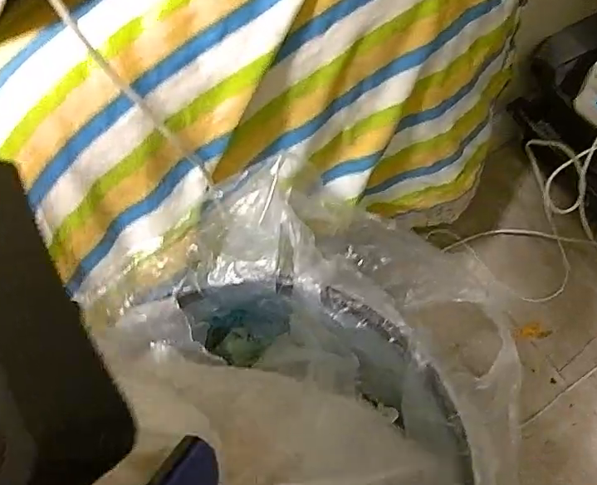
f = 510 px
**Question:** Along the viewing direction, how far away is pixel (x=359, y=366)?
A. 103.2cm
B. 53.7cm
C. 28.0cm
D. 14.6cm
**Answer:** C. 28.0cm

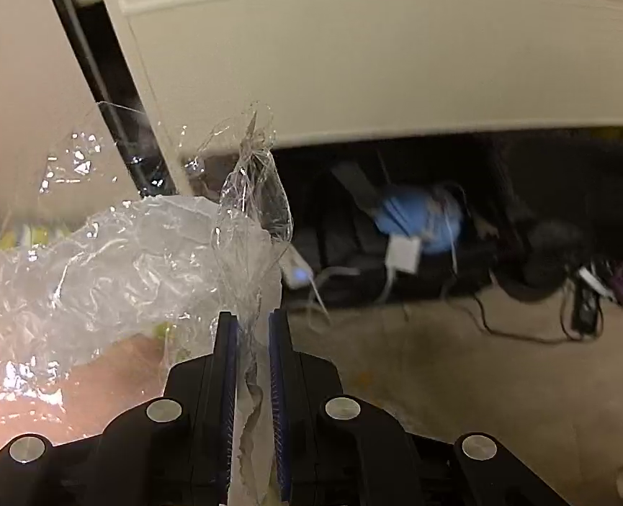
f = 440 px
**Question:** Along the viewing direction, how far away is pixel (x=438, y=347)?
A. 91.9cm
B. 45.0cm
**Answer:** A. 91.9cm

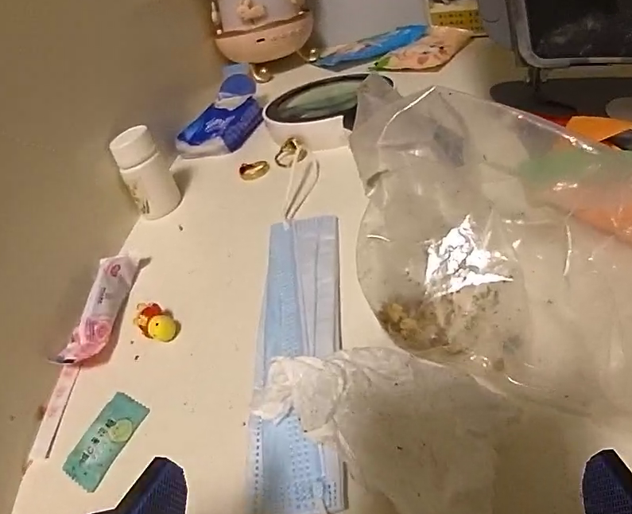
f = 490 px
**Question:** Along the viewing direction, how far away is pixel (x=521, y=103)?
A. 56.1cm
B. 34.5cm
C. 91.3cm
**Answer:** B. 34.5cm

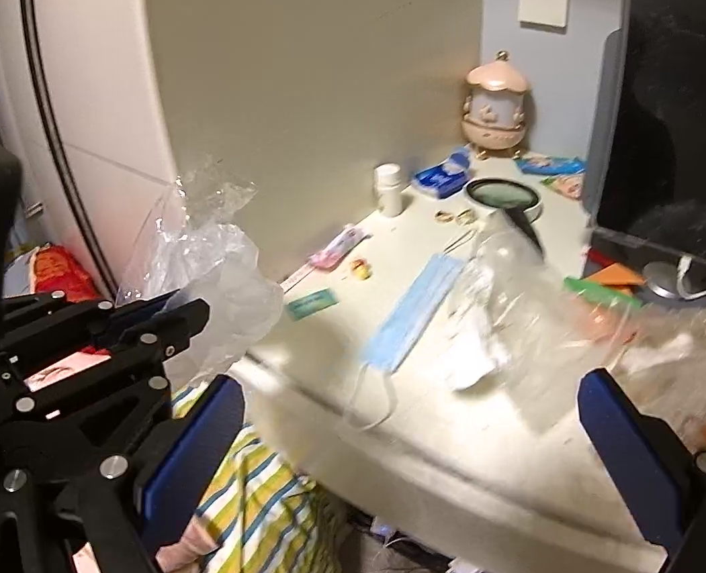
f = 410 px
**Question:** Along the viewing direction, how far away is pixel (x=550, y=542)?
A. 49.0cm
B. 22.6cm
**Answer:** B. 22.6cm

